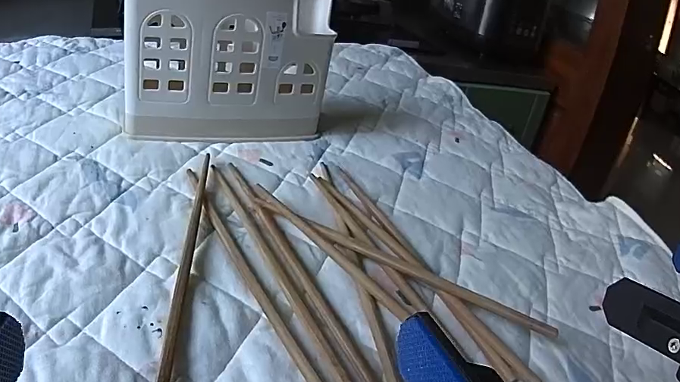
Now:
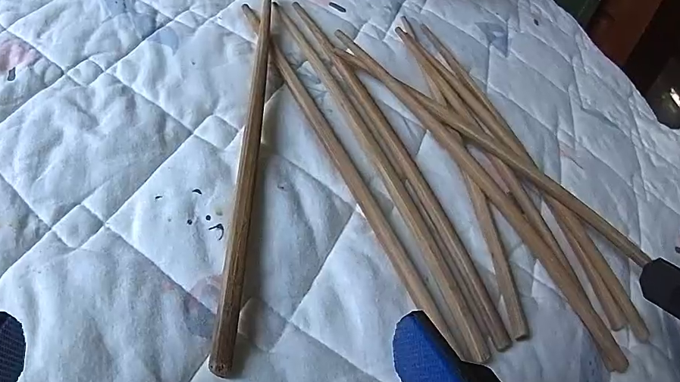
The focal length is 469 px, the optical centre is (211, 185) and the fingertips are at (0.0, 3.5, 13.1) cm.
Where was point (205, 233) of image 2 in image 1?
[149, 334]
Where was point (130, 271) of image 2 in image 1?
[98, 358]
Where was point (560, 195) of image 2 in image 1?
[448, 288]
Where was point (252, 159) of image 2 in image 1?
[183, 284]
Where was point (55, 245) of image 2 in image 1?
[48, 343]
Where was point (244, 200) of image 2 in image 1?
[176, 309]
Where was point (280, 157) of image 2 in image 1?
[206, 282]
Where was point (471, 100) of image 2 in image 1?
[372, 225]
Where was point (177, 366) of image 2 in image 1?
out of view
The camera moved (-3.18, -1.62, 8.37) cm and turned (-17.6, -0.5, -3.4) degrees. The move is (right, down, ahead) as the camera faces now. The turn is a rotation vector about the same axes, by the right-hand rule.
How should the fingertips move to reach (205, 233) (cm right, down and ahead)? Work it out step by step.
In image 1: (149, 334)
Lens distortion: too large to triangulate
Depth by eye ≈ 17.5 cm
Right of the camera = (x - centre x) * depth / focal length = (205 - 211) * 17.5 / 469 = -0.2 cm
Down from the camera = (y - centre y) * depth / focal length = (233 - 185) * 17.5 / 469 = 1.8 cm
Offset = (right, down, depth) - fingertips = (-0.2, 1.8, 17.5) - (0.0, 3.5, 13.1) = (-0.2, -1.7, 4.4) cm
If I closed now, would that point be between the fingertips? no
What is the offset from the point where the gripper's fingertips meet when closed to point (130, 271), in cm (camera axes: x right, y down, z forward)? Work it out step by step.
In image 1: (98, 358)
Lens distortion: too large to triangulate
Depth by eye ≈ 16.2 cm
Right of the camera = (x - centre x) * depth / focal length = (130 - 211) * 16.2 / 469 = -2.8 cm
Down from the camera = (y - centre y) * depth / focal length = (271 - 185) * 16.2 / 469 = 3.0 cm
Offset = (right, down, depth) - fingertips = (-2.8, 3.0, 16.2) - (0.0, 3.5, 13.1) = (-2.8, -0.5, 3.1) cm
If I closed now, would that point be between the fingertips? no
